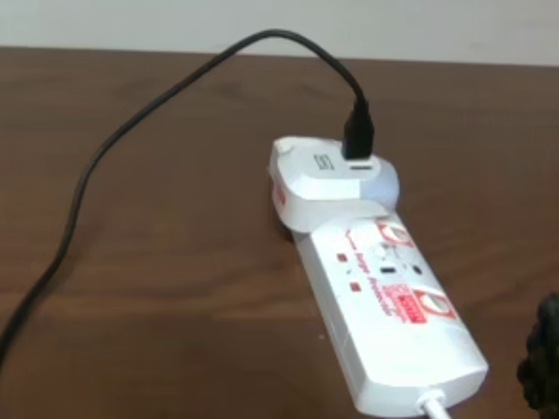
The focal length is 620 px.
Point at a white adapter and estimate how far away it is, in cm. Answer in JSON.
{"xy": [411, 360], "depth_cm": 27.6}
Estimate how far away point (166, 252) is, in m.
0.366
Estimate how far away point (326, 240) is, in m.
0.344
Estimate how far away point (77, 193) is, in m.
0.399
